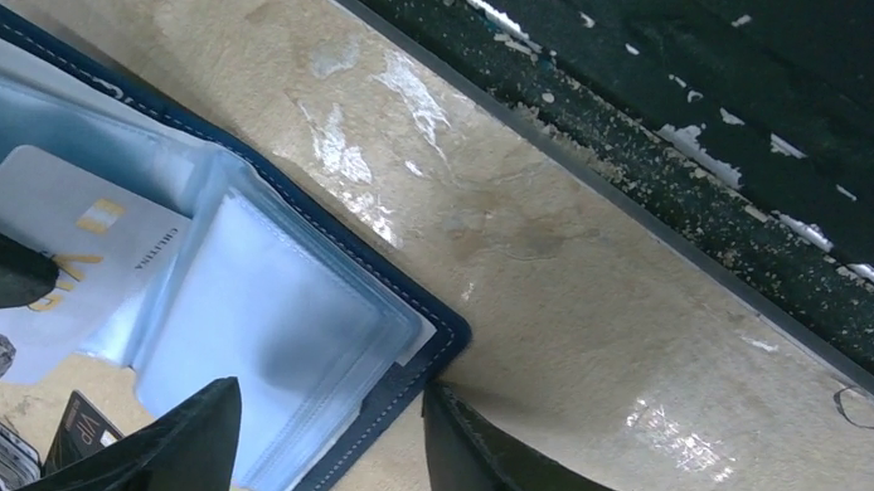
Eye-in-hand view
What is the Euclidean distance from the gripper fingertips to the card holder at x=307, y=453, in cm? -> 3.1
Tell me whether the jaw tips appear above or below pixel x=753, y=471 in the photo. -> above
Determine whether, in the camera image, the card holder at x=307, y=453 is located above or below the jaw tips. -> below
